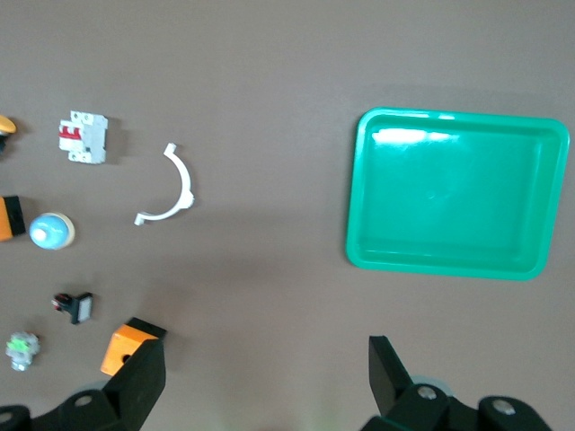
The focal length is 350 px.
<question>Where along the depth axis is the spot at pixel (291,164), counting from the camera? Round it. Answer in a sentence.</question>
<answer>Measured from the camera, the spot at pixel (291,164) is 59 centimetres away.</answer>
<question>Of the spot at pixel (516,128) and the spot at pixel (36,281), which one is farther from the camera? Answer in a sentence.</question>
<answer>Ranking the spot at pixel (36,281) and the spot at pixel (516,128) by depth, the farther comes out as the spot at pixel (36,281).</answer>
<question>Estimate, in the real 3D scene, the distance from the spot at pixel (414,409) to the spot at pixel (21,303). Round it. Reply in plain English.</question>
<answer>Straight-line distance, the spot at pixel (414,409) to the spot at pixel (21,303): 78 centimetres.</answer>
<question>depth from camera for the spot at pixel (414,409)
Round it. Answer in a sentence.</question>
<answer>The spot at pixel (414,409) sits 10 centimetres from the camera.</answer>
